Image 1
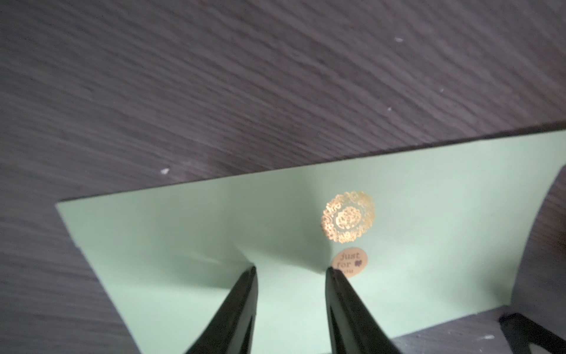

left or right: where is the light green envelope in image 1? Left
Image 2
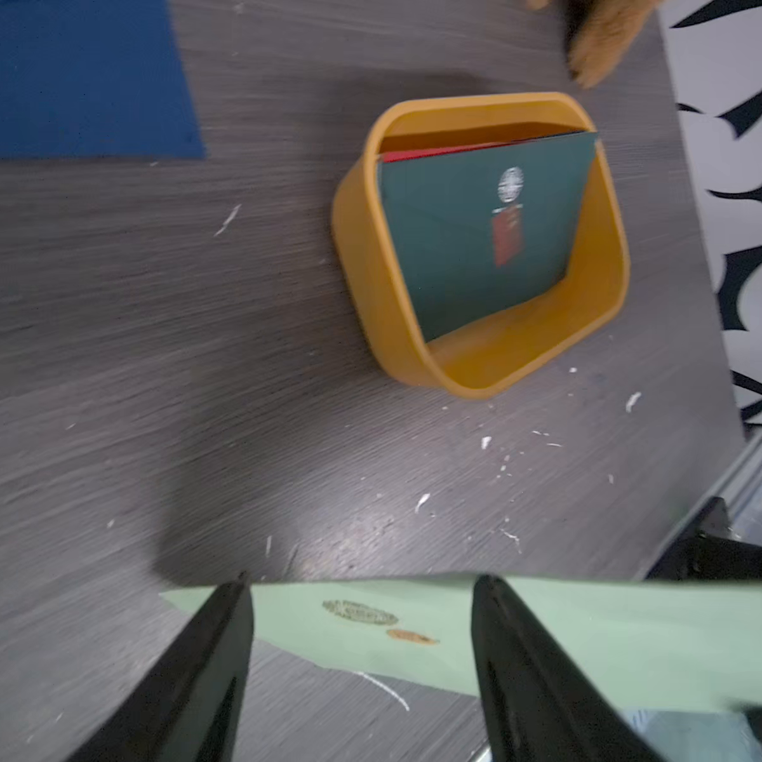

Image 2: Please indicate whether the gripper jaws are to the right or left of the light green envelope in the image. Left
